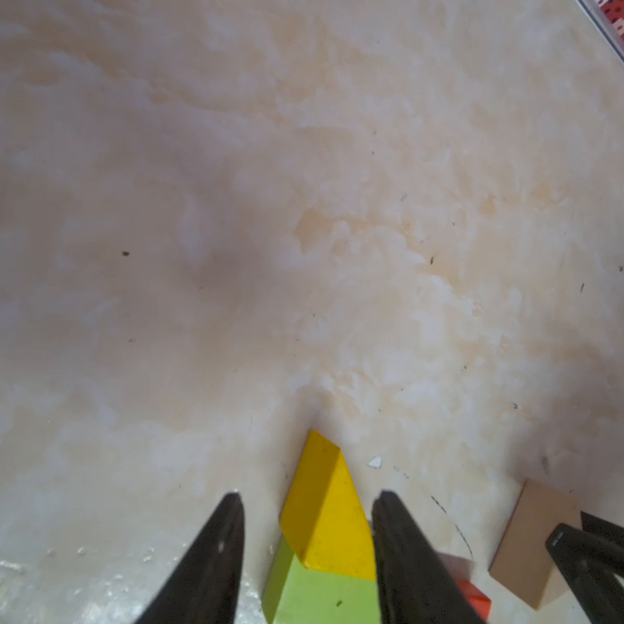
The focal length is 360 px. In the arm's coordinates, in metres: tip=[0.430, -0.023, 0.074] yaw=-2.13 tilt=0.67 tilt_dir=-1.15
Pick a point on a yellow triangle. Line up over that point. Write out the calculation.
Yellow triangle: pixel (327, 514)
Where the gripper would land: (249, 450)
Offset right in the picture ≈ 0.023 m
Offset up in the picture ≈ -0.018 m
Picture right, in the arm's axes = (cos(yaw), sin(yaw)) = (cos(-2.13), sin(-2.13)) = (-0.531, -0.848)
Picture up, in the arm's axes = (-sin(yaw), cos(yaw)) = (0.848, -0.531)
Move = offset right × picture right + offset up × picture up = 0.023 × (-0.531, -0.848) + (-0.018) × (0.848, -0.531) = (-0.027, -0.010) m
Target = tip + move = (0.430, -0.023) + (-0.027, -0.010) = (0.403, -0.033) m
Distance to move = √((-0.027)² + (-0.010)²) = 0.029 m
Lined up already (within 0.02 m)? 0.029 ≥ 0.02, so no
